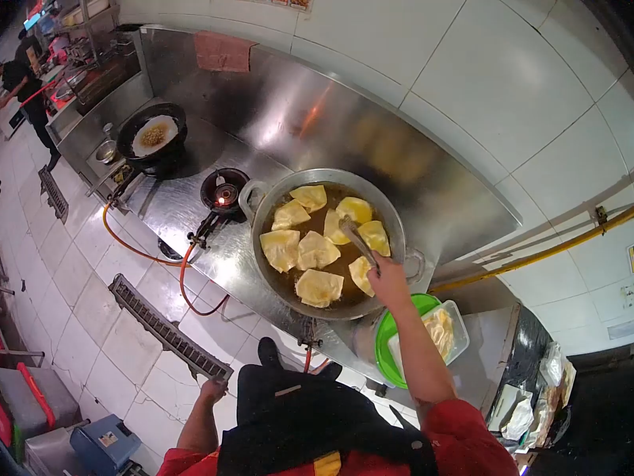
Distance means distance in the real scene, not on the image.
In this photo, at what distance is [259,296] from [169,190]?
60.5 cm

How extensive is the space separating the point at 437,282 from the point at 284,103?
1242 millimetres

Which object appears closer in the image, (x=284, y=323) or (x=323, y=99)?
(x=284, y=323)

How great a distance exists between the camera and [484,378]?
68.1 cm

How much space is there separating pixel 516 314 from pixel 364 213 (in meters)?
0.797

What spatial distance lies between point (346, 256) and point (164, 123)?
3.106 feet

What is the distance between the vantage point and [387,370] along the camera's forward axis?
1.944 feet

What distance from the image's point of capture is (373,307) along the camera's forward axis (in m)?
0.662

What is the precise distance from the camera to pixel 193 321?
1351mm

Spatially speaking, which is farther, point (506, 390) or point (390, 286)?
point (506, 390)

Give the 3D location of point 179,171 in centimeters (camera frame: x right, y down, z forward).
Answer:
(-60.2, -29.6, 92.3)

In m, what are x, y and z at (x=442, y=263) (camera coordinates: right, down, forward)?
(0.597, 0.117, 1.045)

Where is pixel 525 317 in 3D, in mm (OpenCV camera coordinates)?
(919, 341, 732)

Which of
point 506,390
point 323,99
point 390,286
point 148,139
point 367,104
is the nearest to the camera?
point 390,286

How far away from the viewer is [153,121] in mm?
843

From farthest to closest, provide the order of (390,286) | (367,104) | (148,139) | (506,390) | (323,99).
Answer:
(323,99) > (367,104) > (148,139) > (506,390) > (390,286)

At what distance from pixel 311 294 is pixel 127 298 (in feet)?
5.013

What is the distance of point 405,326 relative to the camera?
1.492 feet

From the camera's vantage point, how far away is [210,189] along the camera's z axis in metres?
0.865

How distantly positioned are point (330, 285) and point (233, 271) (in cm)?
38.4

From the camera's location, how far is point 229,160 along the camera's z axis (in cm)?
105.1

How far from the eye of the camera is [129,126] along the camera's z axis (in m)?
0.862

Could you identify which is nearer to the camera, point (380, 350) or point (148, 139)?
point (380, 350)
